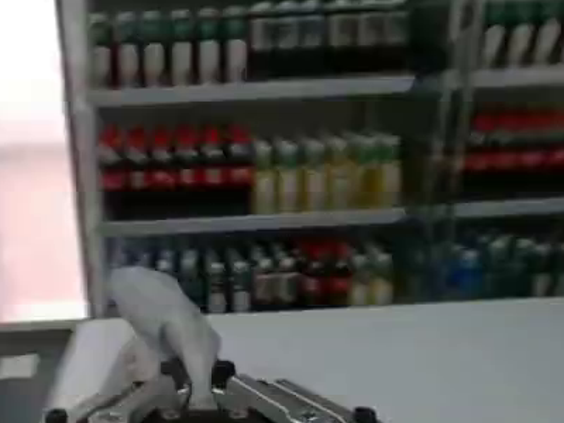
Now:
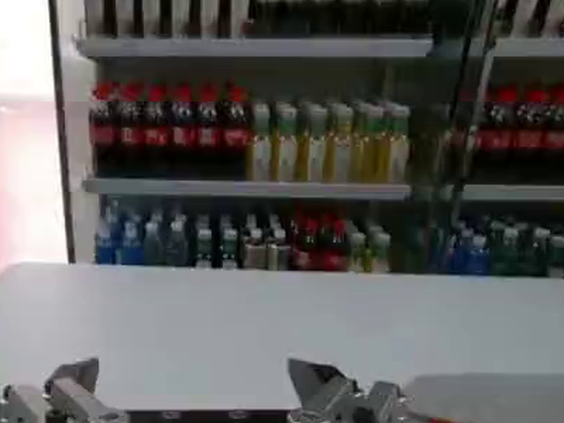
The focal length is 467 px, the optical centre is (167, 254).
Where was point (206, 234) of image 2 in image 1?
[217, 268]
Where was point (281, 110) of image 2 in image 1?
[281, 147]
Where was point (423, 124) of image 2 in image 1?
[413, 152]
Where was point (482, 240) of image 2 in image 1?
[474, 253]
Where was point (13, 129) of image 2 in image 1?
[10, 175]
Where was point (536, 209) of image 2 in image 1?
[520, 221]
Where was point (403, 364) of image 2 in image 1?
[478, 392]
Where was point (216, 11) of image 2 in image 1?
[215, 60]
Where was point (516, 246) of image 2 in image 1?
[504, 256]
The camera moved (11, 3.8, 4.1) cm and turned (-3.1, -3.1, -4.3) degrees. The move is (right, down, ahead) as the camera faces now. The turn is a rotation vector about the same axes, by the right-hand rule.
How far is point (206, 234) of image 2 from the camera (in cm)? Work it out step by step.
In image 1: (217, 268)
Lens distortion: small
Corrected for the turn = (217, 268) rotated by (3.1, 3.1, 4.3) degrees = (242, 247)
Shift in x = 242 - 206 = 36 px
Pixels from centre = 242 - 167 = 75 px
Depth = (focal length × move right - pixels from centre × move ahead) / shift = (467 × 11 - 75 × 4.1) / 36 = (5137 - 307.5) / 36 = 4829.5 / 36 = 134.2 cm
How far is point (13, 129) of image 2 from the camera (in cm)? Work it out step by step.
In image 1: (10, 175)
Lens distortion: small
Corrected for the turn = (10, 175) rotated by (3.1, 3.1, 4.3) degrees = (43, 140)
Shift in x = 43 - 13 = 30 px
Pixels from centre = 43 - 167 = -124 px
Depth = (focal length × move right - pixels from centre × move ahead) / shift = (467 × 11 - (-124) × 4.1) / 30 = (5137 - (-508.4)) / 30 = 5645.4 / 30 = 188.2 cm
